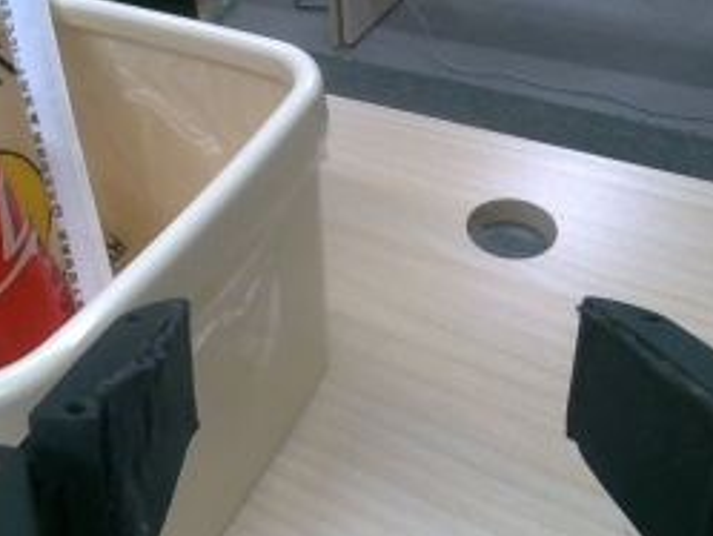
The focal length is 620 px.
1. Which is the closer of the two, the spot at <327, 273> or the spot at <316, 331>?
The spot at <316, 331>.
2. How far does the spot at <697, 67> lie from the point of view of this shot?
Approximately 165.5 cm.
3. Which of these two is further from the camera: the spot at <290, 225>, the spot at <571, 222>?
The spot at <571, 222>.
